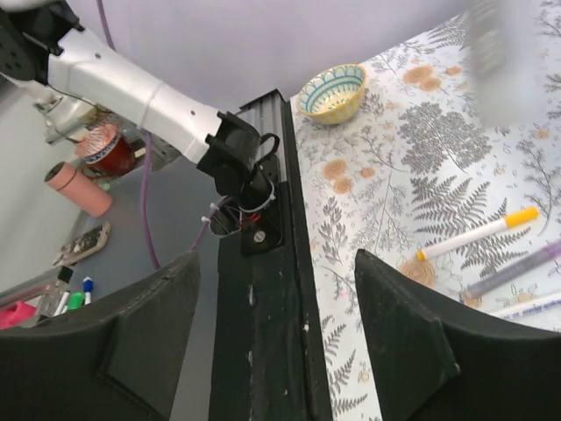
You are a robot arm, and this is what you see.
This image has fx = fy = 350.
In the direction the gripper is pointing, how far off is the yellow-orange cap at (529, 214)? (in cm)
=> 13.9 cm
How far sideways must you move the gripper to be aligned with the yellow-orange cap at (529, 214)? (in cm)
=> right 24.9 cm
